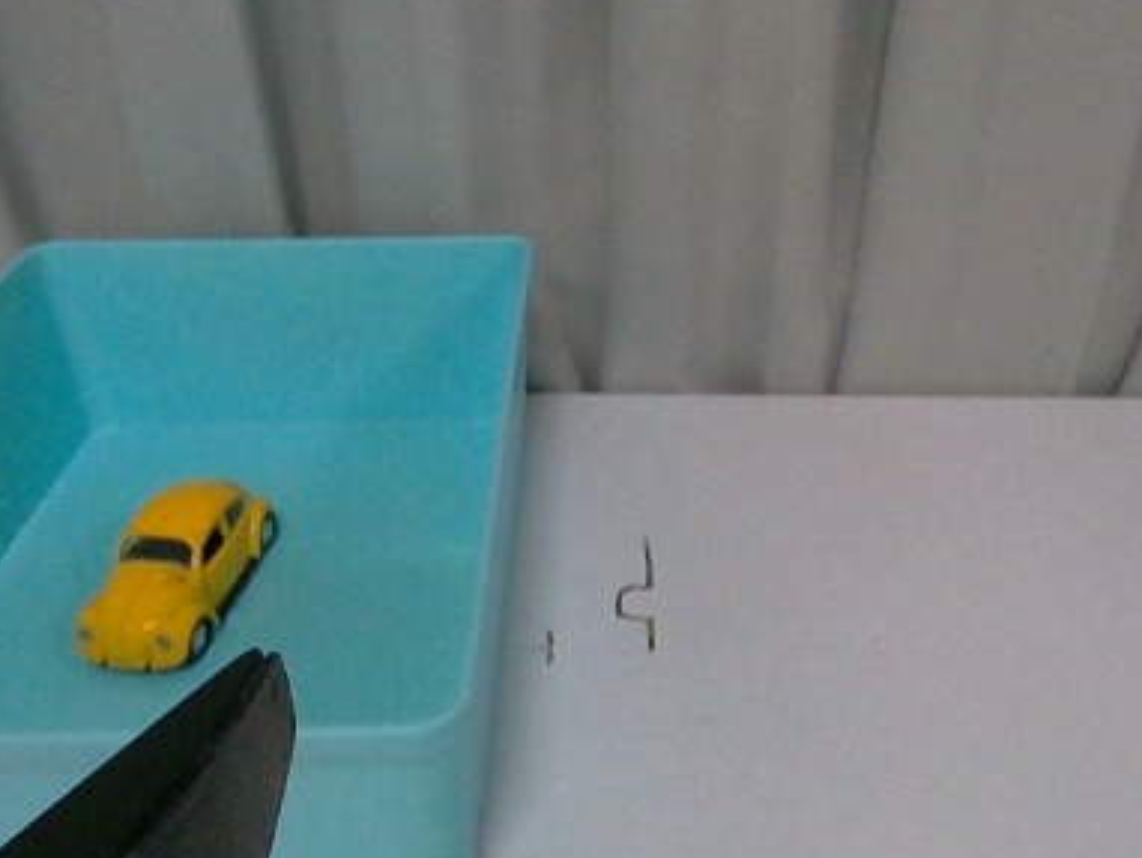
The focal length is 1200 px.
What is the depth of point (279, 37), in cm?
52.4
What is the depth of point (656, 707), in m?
0.452
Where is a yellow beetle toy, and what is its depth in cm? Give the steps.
Position in the image: (177, 572)
Opposite edges: (122, 671), (226, 486)
Size in pixels = sqrt((226 - 122)^2 + (671 - 486)^2) = 212 px
Actual size ≈ 8.2 cm
Distance = focal length * actual size / size in pixels = 1200 * 8.2 / 212 = 46.4 cm
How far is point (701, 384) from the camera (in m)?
0.607
